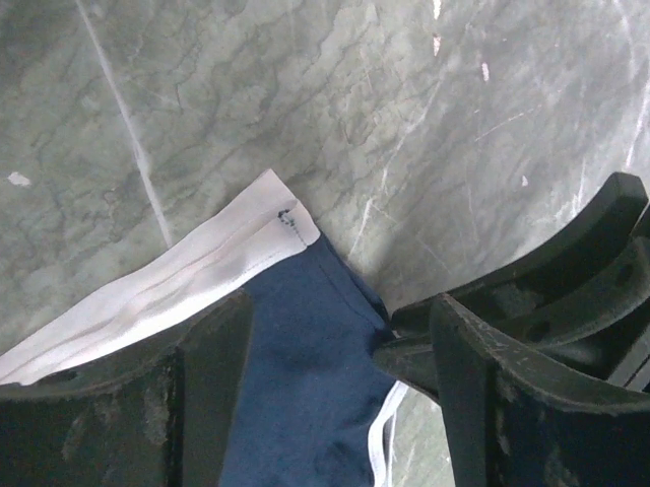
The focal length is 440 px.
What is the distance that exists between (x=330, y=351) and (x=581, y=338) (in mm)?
106

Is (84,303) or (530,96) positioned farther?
(530,96)

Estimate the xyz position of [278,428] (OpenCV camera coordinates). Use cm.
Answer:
(-2.0, 8.3, 19.7)

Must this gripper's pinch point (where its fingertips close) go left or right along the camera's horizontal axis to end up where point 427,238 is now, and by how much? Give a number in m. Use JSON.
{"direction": "right", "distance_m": 0.046}

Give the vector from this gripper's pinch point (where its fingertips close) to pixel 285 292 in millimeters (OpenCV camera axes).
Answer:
(-21, 2, 36)

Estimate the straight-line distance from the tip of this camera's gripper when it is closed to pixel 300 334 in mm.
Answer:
51

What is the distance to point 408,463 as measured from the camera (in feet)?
0.853

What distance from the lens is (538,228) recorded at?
25.0 centimetres

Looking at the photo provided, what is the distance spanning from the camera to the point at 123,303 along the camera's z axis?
16.0 cm

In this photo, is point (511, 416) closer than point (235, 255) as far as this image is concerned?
Yes

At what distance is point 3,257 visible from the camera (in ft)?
0.462

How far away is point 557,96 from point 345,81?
0.129 m

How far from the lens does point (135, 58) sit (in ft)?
0.459

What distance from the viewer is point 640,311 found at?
0.392 feet

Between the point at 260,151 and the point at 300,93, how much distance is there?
2.6 centimetres

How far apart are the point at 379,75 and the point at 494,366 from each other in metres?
0.134

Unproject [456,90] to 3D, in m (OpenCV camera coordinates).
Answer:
(0.060, -0.070, 0.196)

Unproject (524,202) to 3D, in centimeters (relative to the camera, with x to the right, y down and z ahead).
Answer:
(11.2, -2.3, 23.8)

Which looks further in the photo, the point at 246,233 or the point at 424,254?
the point at 424,254

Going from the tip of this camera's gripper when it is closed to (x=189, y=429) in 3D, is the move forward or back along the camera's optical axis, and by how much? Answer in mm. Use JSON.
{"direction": "back", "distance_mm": 52}

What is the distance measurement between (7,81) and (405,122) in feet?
0.453

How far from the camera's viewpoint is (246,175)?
166 millimetres

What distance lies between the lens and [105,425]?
6.6 cm

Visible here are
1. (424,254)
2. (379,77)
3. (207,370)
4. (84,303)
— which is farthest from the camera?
(424,254)

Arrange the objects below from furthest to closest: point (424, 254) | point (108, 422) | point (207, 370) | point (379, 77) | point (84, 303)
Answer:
point (424, 254), point (379, 77), point (84, 303), point (207, 370), point (108, 422)

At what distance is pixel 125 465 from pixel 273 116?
12.4 centimetres

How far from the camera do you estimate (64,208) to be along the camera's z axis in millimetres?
144
